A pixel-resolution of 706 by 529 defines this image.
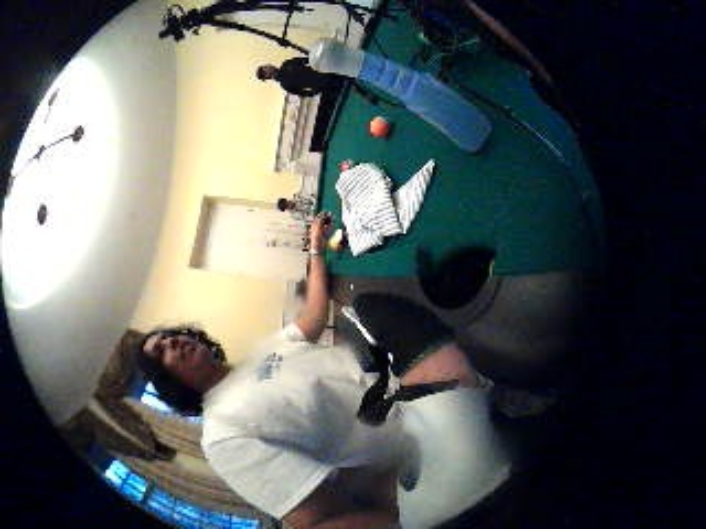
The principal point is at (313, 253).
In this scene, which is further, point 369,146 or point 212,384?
point 369,146

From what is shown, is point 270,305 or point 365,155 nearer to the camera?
point 365,155

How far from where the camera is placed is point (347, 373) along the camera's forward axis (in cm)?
35.3

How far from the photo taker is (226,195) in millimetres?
3216

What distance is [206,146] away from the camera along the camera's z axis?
2.641 m

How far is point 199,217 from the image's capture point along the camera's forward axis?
3.033m

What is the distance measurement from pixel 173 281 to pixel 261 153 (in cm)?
294.6

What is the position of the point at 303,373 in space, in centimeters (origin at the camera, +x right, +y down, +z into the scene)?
(-2.3, 29.2, 35.6)

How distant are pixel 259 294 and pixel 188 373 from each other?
2591 millimetres

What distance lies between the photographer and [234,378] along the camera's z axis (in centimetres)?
35.8

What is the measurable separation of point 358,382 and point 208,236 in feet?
12.114

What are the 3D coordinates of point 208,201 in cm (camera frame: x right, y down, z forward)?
(-225.9, -111.6, 324.9)

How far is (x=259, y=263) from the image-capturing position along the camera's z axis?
10.392 feet

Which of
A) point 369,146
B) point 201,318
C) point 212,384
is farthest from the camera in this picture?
point 201,318

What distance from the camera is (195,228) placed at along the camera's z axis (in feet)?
9.868

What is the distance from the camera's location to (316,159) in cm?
295.8

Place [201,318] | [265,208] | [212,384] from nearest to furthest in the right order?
[212,384] → [201,318] → [265,208]

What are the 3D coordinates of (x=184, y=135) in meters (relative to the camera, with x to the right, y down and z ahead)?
(-2.550, -2.339, 2.397)

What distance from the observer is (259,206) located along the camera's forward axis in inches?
135.62

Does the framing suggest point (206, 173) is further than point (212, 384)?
Yes

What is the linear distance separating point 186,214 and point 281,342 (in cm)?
392.7

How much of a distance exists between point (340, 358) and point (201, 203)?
148.19 inches

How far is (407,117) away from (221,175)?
362.8cm
